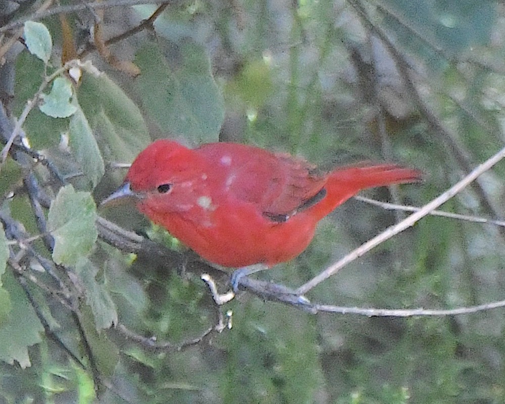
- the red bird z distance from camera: 23.7 inches
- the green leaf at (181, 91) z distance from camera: 20.3 inches
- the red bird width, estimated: 2.7 inches
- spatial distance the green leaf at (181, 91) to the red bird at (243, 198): 4.1 inches
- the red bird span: 6.9 inches
